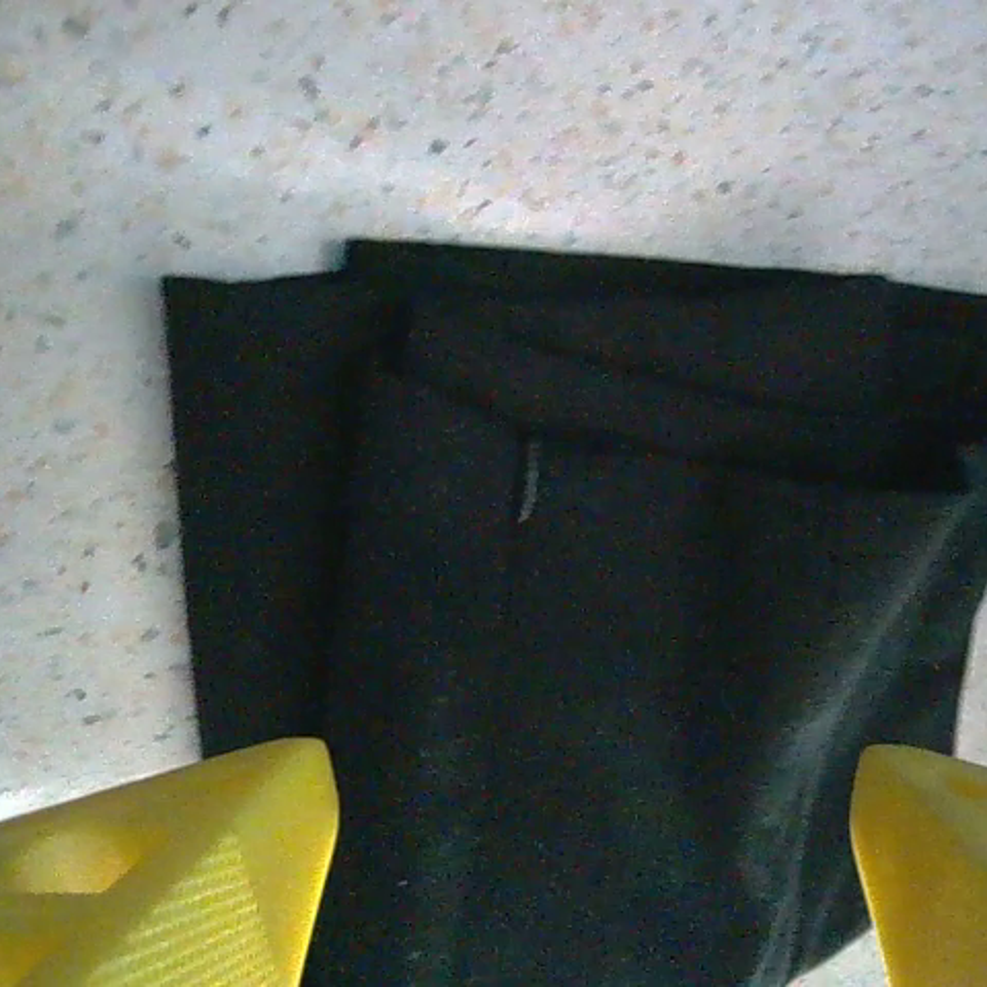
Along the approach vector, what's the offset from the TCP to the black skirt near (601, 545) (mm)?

approximately 83 mm

